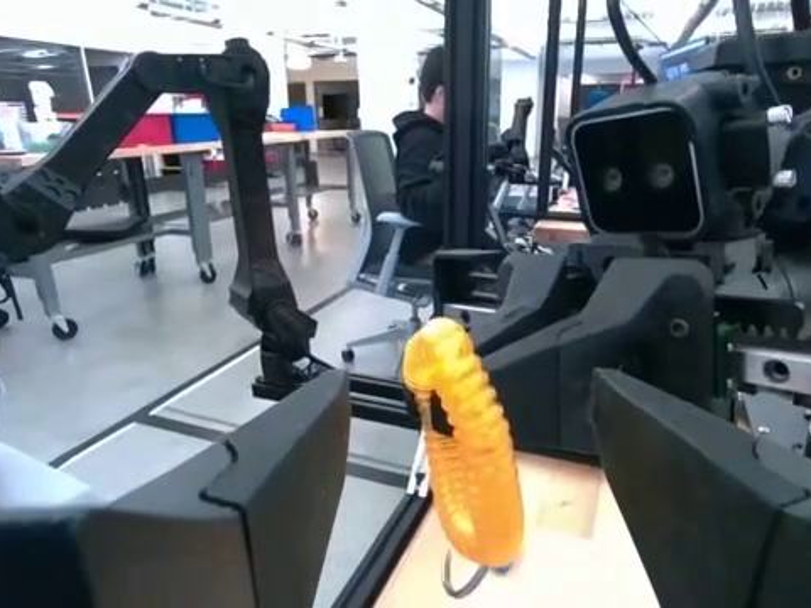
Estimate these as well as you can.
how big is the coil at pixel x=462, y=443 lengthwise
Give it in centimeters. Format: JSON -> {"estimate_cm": 5.8}
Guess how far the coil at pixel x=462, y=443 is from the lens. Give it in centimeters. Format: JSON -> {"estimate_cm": 12.4}
